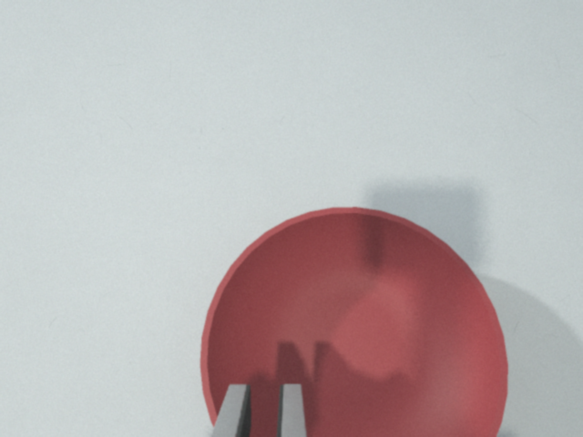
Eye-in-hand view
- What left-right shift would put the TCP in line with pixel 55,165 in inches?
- left 5 inches
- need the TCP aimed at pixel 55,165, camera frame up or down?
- up
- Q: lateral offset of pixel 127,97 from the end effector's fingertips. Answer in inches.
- left 4 inches
